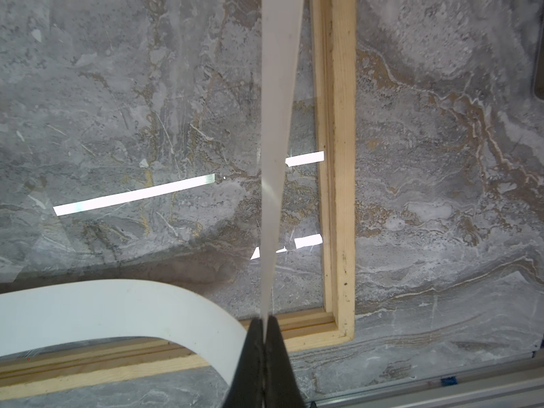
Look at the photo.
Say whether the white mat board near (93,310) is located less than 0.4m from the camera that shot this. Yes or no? yes
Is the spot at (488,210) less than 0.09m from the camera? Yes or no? no
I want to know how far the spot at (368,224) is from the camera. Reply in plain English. The picture puts the spot at (368,224) at a depth of 0.187m.
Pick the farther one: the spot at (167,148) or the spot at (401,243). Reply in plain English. From the camera's viewpoint, the farther of the spot at (167,148) and the spot at (401,243) is the spot at (401,243).
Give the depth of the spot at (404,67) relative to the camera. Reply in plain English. The spot at (404,67) appears at a camera distance of 0.154m.
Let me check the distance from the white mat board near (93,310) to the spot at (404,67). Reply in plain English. The Euclidean distance from the white mat board near (93,310) to the spot at (404,67) measures 0.277m.
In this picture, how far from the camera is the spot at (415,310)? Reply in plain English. Relative to the camera, the spot at (415,310) sits at a depth of 0.221m.
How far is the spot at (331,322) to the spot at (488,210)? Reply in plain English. The real-world distance between the spot at (331,322) and the spot at (488,210) is approximately 0.156m.
